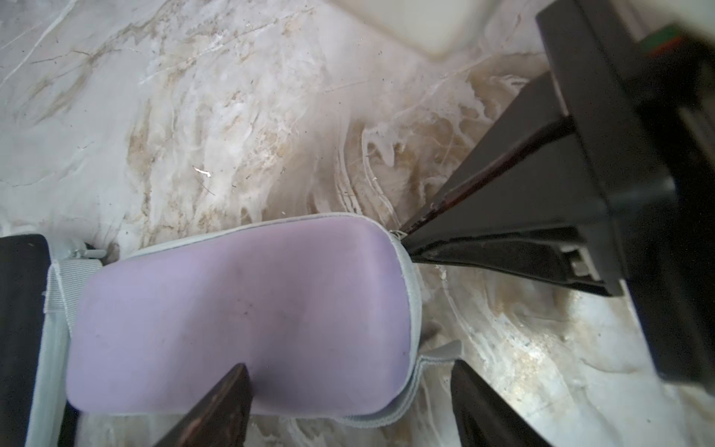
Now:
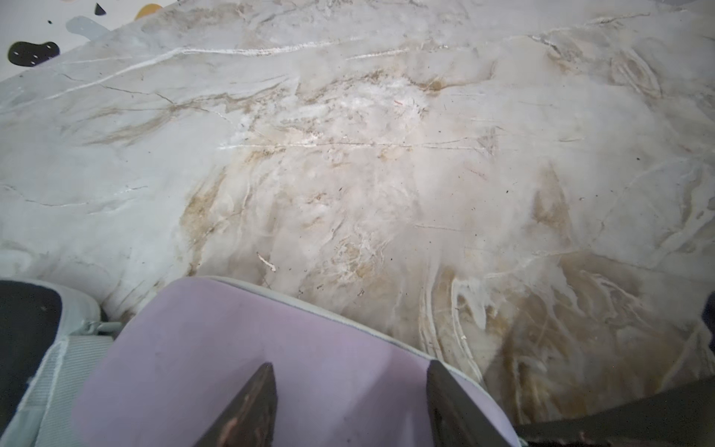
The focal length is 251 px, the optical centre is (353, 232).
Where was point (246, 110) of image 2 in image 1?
[152, 34]
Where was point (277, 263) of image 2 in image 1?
[210, 169]
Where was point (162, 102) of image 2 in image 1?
[81, 57]
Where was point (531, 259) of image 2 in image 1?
[439, 84]
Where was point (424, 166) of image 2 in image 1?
[328, 26]
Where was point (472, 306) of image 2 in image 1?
[381, 149]
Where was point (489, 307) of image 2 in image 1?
[397, 145]
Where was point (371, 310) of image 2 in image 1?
[293, 181]
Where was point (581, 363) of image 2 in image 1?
hidden
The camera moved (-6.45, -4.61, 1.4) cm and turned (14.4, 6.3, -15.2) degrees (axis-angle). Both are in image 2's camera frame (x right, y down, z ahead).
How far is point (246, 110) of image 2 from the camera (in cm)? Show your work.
In image 1: (152, 34)
Lens distortion: small, but non-square pixels can throw off triangulation
Estimated depth ≈ 23.3 cm
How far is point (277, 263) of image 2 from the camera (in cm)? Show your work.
In image 1: (210, 169)
Lens distortion: small
Corrected for the turn = (210, 169) rotated by (-14.4, -6.3, 15.2) degrees = (194, 192)
Parallax in x = 194 - 277 = -83 px
Pixels from centre = 194 - 353 = -159 px
Depth = (focal length * move right - pixels from centre * move ahead) / parallax = (251 * (-6.45) - (-159) * 1.4) / (-83) = (-1618.95 - (-222.6)) / (-83) = -1396.35 / (-83) = 16.8 cm
